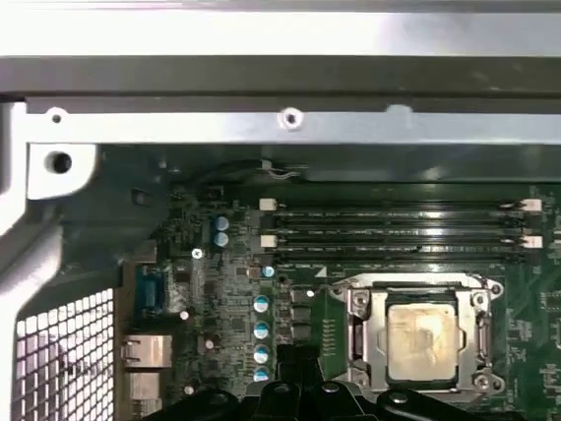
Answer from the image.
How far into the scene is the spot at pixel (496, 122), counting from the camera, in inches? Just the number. 3.3
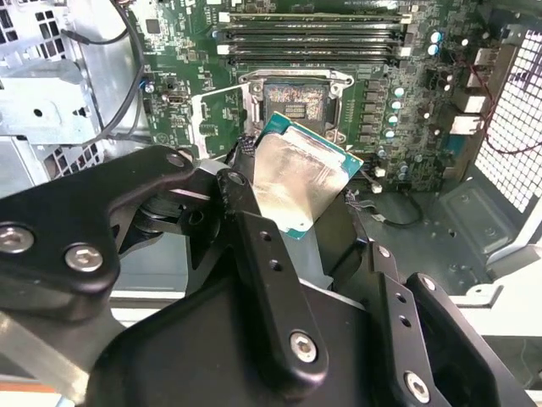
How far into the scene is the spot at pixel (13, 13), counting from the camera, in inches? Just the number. 9.3
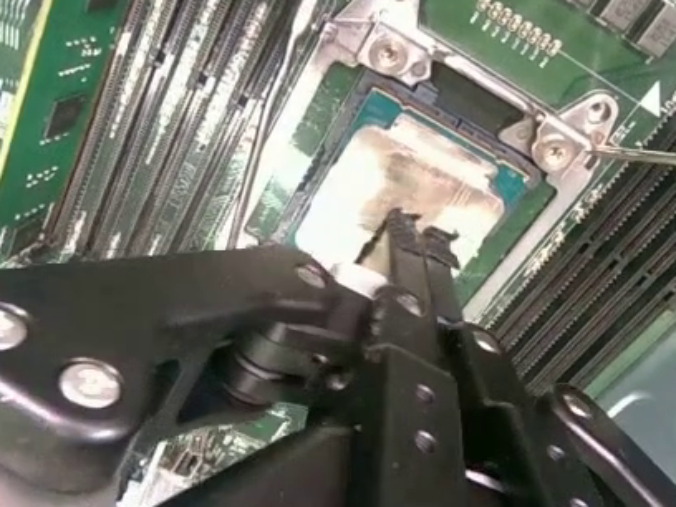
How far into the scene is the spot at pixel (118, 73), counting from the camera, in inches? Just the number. 6.1
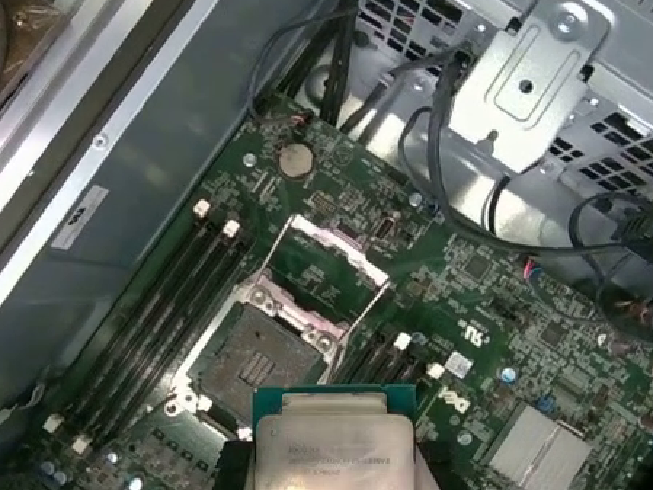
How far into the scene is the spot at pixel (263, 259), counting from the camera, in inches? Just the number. 13.3
